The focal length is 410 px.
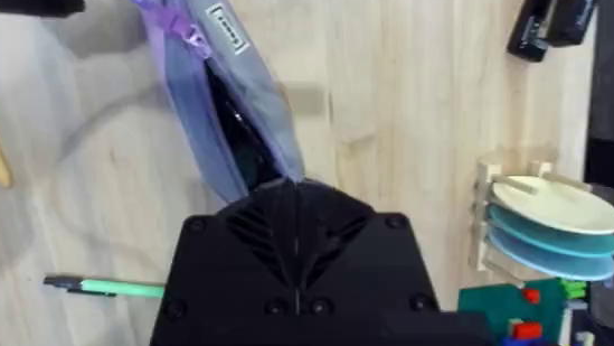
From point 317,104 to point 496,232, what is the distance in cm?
23.2

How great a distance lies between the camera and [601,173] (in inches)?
52.99

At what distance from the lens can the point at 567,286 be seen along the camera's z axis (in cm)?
54.1

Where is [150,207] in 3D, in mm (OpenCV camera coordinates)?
(-149, 33, 386)

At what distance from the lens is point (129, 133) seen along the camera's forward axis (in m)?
0.365

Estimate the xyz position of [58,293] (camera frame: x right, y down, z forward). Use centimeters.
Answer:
(-23.6, 11.5, 38.3)

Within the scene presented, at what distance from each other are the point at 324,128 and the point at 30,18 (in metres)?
0.271

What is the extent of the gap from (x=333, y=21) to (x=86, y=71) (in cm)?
22.7

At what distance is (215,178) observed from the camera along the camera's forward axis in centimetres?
34.7

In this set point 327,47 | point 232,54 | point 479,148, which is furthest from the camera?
point 479,148

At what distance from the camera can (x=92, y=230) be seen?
0.377m

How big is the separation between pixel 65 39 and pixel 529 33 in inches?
17.55

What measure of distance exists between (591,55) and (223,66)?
17.03 inches

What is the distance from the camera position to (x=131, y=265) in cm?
39.5

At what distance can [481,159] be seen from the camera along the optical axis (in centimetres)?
47.0

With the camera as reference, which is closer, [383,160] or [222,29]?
[222,29]

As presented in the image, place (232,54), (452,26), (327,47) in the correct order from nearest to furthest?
(232,54), (327,47), (452,26)

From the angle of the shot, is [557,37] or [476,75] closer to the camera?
[557,37]

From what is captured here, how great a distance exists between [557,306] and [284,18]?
1.643 feet

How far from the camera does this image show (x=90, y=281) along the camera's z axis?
1.254ft

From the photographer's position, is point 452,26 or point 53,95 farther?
point 452,26

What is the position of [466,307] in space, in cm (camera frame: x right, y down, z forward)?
(19.6, 16.5, 51.3)

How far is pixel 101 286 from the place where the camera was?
0.384 m
